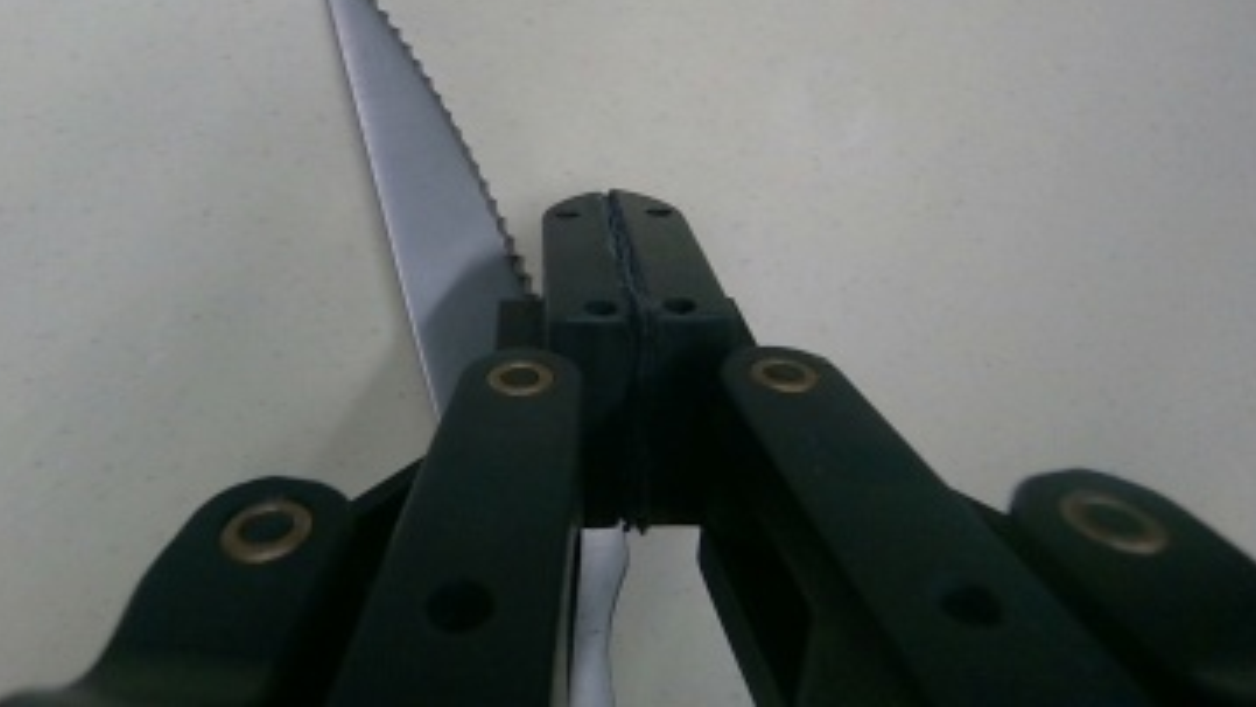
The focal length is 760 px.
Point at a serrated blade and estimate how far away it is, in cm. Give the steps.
Pixel: (456, 260)
Edges: (374, 184), (469, 159)
Size in the image = sqrt((469 - 374)**2 + (184 - 159)**2) = 98 px
Physical size ~ 1.4 cm
Depth = focal length * physical size / size in the image = 760 * 1.4 / 98 = 10.9 cm
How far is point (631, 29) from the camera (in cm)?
12.2
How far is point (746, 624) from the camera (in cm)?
7.2
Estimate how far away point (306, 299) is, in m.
0.10
